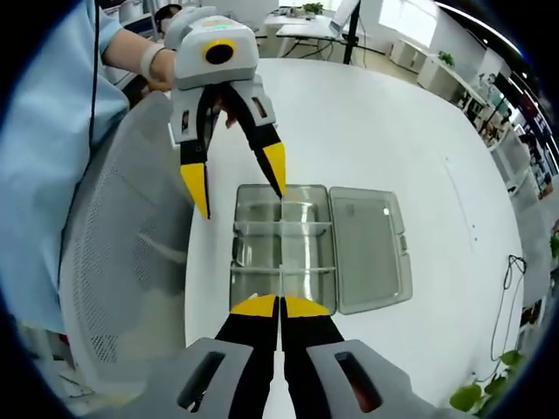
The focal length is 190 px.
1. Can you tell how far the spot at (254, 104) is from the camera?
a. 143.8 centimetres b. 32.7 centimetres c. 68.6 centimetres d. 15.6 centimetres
d.
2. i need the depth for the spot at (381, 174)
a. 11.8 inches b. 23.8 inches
a.
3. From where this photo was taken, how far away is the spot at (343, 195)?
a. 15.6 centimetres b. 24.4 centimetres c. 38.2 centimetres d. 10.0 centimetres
b.
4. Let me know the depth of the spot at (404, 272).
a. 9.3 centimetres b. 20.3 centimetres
b.
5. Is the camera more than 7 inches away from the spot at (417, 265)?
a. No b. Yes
b.
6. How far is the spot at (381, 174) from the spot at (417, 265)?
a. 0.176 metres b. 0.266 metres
a.
